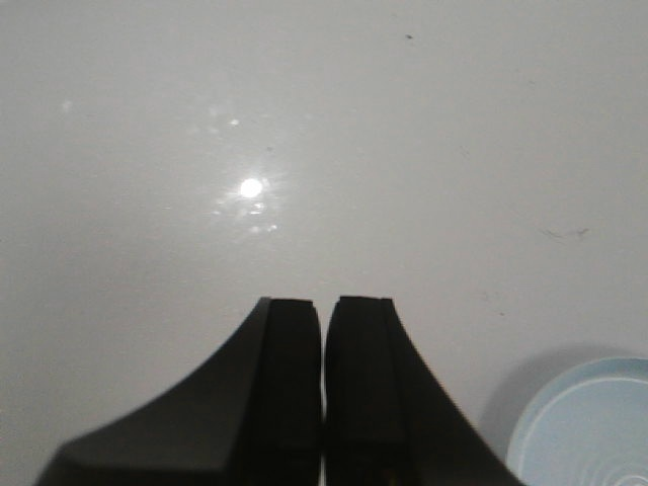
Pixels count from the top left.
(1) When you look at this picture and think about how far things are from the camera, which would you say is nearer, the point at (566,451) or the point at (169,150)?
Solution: The point at (566,451)
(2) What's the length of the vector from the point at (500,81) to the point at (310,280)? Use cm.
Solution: Around 23.6 cm
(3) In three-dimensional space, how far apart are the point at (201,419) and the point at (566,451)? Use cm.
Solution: Around 35.1 cm
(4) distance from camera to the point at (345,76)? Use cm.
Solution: Around 44.3 cm
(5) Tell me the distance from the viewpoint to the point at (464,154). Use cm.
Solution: Around 41.2 cm
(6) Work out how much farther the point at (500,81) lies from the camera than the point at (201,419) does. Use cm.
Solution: Around 36.0 cm
